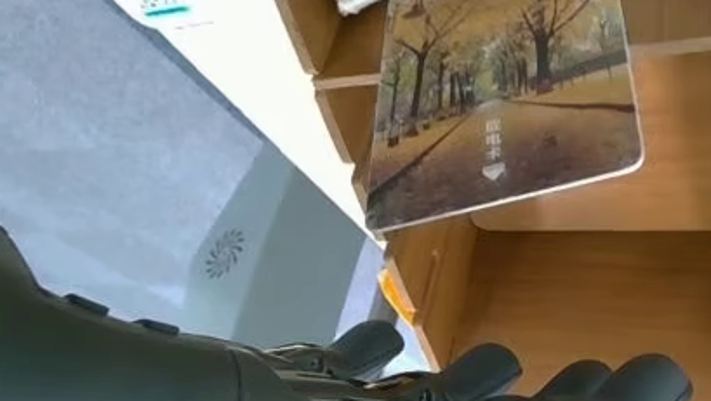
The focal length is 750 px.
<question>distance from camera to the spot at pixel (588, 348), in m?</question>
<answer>0.206 meters.</answer>
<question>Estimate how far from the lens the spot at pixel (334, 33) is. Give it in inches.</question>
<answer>7.0 inches.</answer>
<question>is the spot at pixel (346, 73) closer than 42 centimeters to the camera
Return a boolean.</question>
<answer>True</answer>
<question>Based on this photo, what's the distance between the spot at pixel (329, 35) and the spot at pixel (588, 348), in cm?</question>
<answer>11.2 centimeters.</answer>
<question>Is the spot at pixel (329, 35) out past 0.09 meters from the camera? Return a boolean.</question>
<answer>True</answer>
